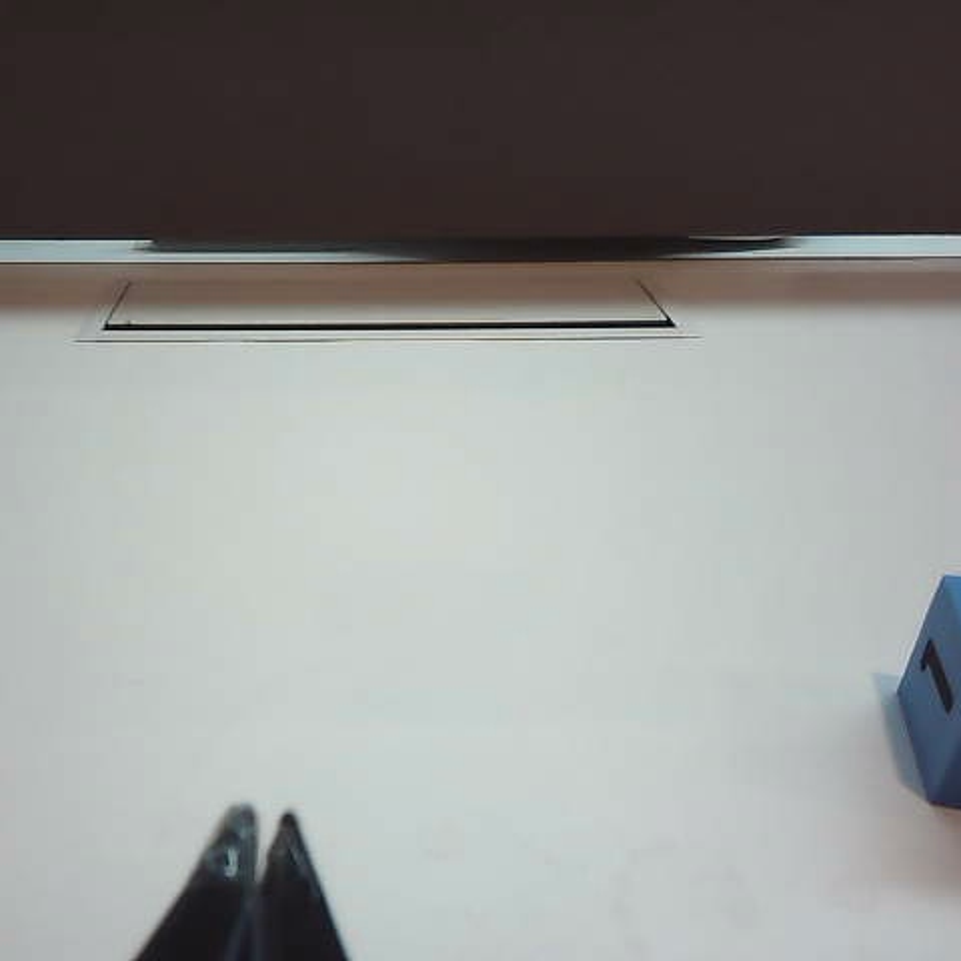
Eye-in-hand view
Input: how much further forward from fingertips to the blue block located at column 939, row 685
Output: 15.1 cm
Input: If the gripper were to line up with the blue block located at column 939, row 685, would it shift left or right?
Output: right
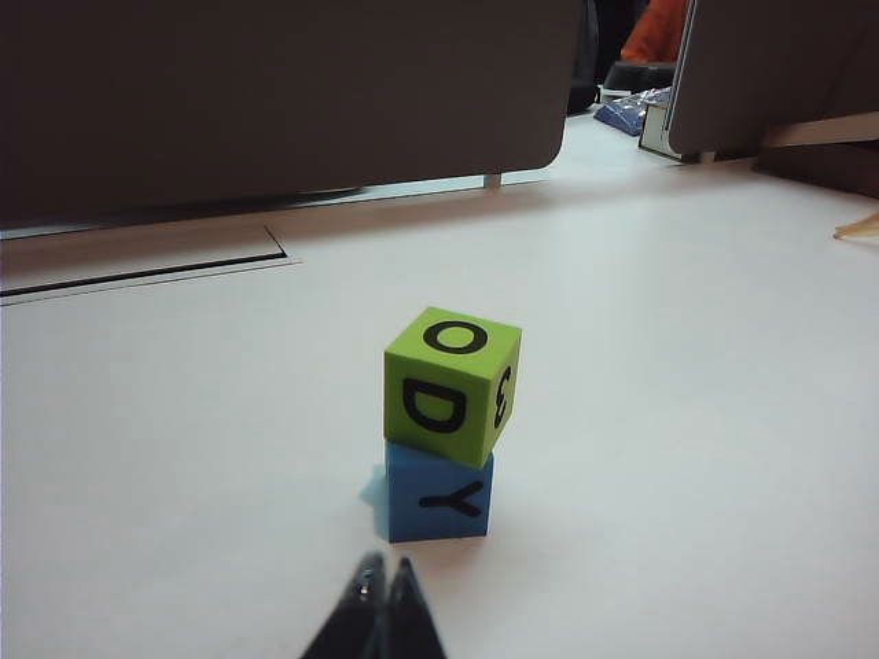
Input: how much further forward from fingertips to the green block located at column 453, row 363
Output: 16.7 cm
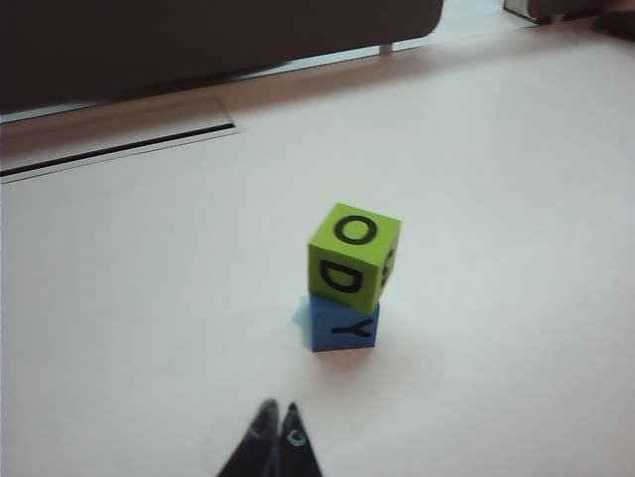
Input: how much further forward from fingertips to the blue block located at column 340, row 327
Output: 19.6 cm
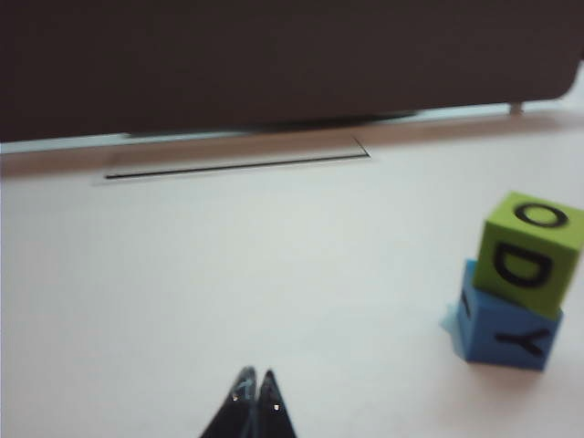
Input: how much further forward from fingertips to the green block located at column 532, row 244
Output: 14.0 cm
